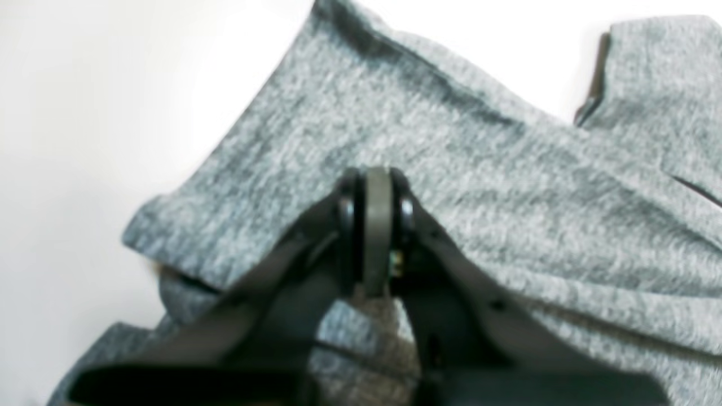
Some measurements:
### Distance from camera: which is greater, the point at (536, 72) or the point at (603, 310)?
point at (536, 72)

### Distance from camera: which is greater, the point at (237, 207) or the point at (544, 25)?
point at (544, 25)

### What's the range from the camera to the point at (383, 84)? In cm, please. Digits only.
13.8

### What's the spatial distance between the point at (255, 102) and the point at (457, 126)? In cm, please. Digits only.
8.9

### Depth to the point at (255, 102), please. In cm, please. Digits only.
13.2

